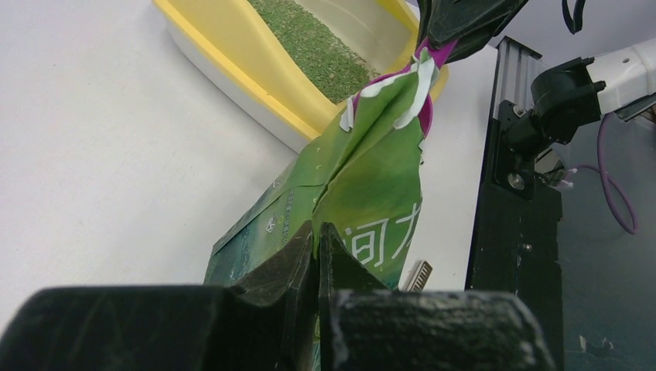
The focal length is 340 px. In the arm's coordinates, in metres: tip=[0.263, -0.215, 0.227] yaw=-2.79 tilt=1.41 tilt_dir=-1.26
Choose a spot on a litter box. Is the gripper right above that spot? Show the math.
Litter box: pixel (224, 38)
Spot straight below the gripper: (269, 310)
Error right in the picture ~ -0.084 m
Error up in the picture ~ 0.248 m
Picture right, in the arm's axes = (cos(yaw), sin(yaw)) = (cos(-2.79), sin(-2.79)) = (-0.939, -0.344)
Picture up, in the arm's axes = (-sin(yaw), cos(yaw)) = (0.344, -0.939)
Move = error right * picture right + error up * picture up = -0.084 * (-0.939, -0.344) + 0.248 * (0.344, -0.939) = (0.164, -0.204) m
Goal = tip + move = (0.263, -0.215) + (0.164, -0.204) = (0.427, -0.419) m
Length of the move = sqrt(0.164**2 + (-0.204)**2) = 0.262 m
Lined up (within 0.02 m)? 0.262 >= 0.02, so no
